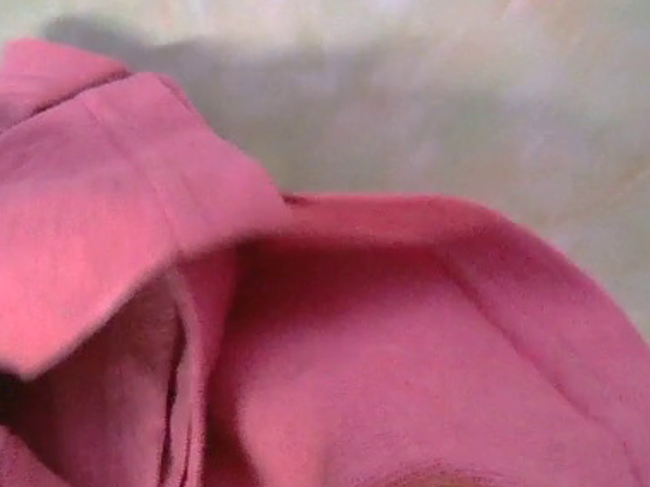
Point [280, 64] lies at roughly 191 mm from the camera.
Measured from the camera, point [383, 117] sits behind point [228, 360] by 34 mm.
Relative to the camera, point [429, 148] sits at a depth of 169 mm.
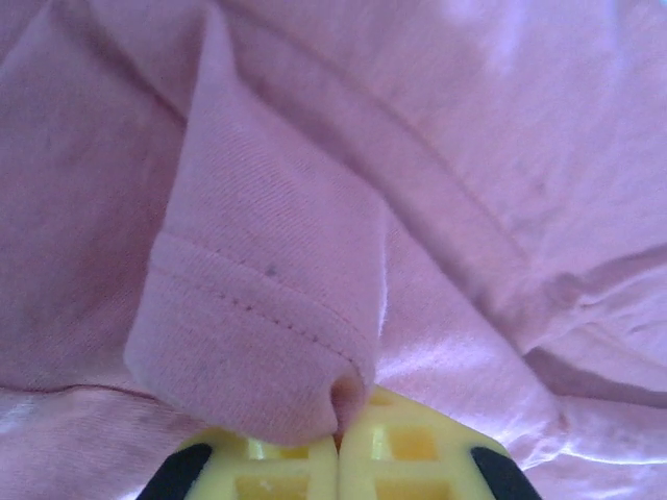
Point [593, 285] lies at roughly 193 mm from the camera.
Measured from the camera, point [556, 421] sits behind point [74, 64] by 81 mm.
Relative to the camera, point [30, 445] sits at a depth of 110 mm.
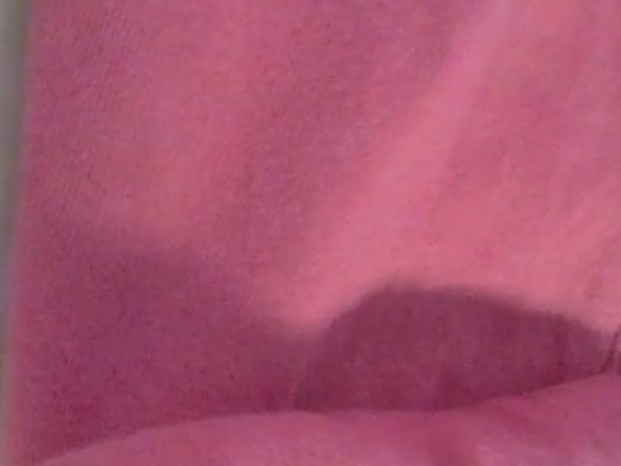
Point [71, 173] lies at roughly 113 mm from the camera.
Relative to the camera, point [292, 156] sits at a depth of 127 mm.
